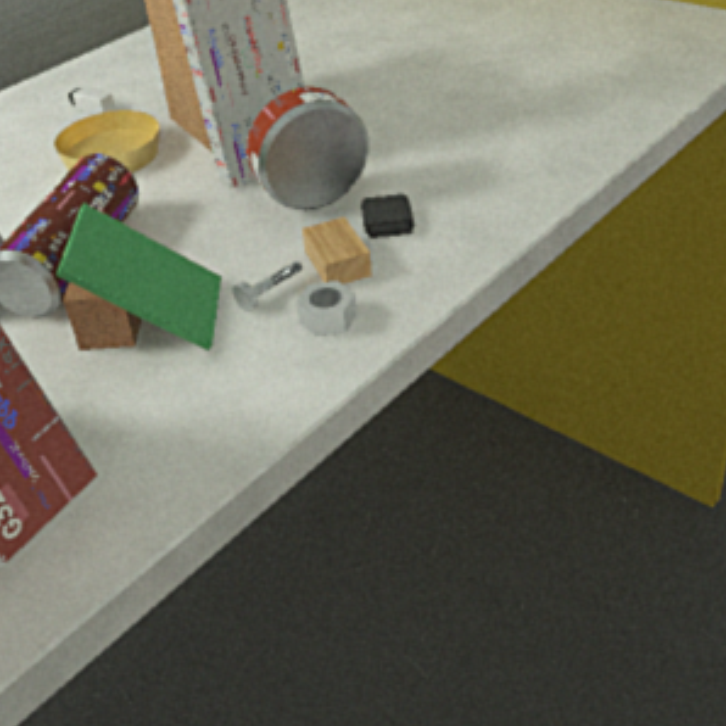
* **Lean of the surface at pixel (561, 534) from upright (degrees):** 90°
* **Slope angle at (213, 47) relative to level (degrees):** 79°
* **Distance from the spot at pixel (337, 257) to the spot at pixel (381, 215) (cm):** 7 cm
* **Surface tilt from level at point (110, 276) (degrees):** 40°
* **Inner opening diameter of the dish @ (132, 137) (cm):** 9 cm
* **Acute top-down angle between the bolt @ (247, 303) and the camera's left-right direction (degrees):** 43°
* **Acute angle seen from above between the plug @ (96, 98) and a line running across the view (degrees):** 31°
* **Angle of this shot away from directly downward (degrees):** 49°
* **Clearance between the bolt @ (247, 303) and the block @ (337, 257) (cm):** 1 cm
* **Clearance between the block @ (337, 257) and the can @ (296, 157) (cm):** 4 cm
